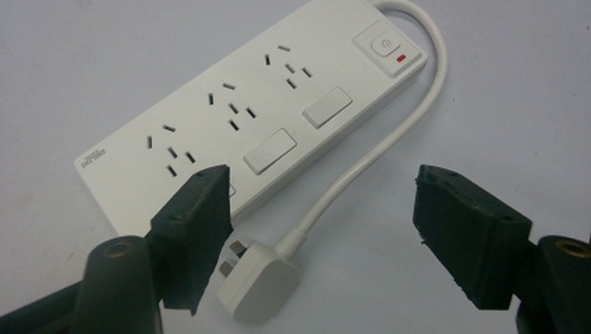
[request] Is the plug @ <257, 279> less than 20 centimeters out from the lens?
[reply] yes
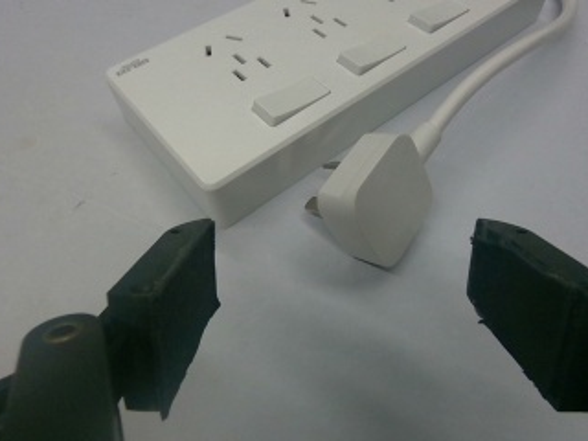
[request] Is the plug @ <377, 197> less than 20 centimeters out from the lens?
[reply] yes
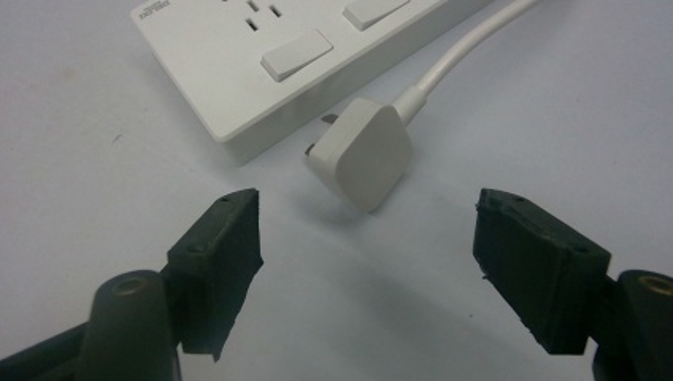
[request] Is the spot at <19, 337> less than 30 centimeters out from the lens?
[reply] yes
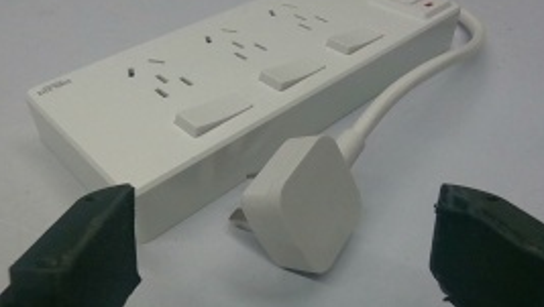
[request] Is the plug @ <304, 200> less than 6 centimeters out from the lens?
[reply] no
